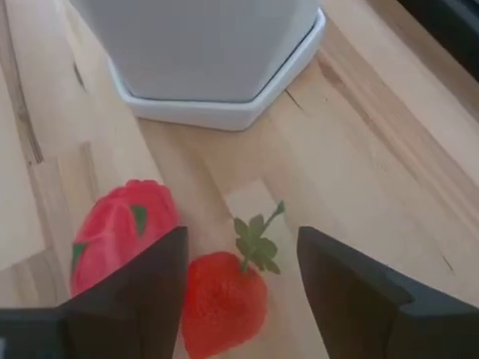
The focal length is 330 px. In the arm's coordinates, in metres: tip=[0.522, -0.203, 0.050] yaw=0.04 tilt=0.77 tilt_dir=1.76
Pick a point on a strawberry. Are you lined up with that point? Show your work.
Strawberry: pixel (222, 300)
Spot straight below the gripper: (251, 249)
Gap right in the picture ≈ -0.012 m
Gap up in the picture ≈ -0.020 m
Picture right, in the arm's axes = (cos(yaw), sin(yaw)) = (cos(0.04), sin(0.04)) = (0.999, 0.040)
Picture up, in the arm's axes = (-sin(yaw), cos(yaw)) = (-0.040, 0.999)
Move = gap right × picture right + gap up × picture up = -0.012 × (0.999, 0.040) + (-0.020) × (-0.040, 0.999) = (-0.011, -0.020) m
Target = tip + move = (0.522, -0.203) + (-0.011, -0.020) = (0.511, -0.223) m
Length of the move = √((-0.011)² + (-0.020)²) = 0.023 m
Lined up (within 0.02 m)? 0.023 ≥ 0.02, so no
